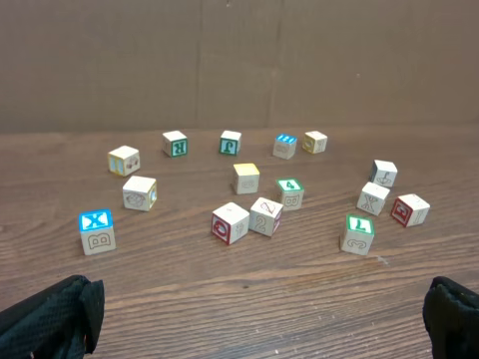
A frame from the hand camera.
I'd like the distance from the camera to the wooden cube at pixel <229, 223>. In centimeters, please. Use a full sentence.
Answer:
The wooden cube at pixel <229, 223> is at a depth of 34.4 centimeters.
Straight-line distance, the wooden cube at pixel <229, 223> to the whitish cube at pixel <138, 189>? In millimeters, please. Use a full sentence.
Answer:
The segment joining the wooden cube at pixel <229, 223> and the whitish cube at pixel <138, 189> has a length of 118 millimeters.
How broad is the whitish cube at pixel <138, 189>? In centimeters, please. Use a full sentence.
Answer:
The whitish cube at pixel <138, 189> is approximately 3.9 centimeters in width.
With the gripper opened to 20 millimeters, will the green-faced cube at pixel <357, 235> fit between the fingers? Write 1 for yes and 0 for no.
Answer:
0
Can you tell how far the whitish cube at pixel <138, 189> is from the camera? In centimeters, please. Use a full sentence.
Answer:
The distance from the camera to the whitish cube at pixel <138, 189> is 37.6 centimeters.
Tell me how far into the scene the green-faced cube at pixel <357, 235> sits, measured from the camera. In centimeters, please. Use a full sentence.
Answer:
The camera sees the green-faced cube at pixel <357, 235> at a depth of 35.5 centimeters.
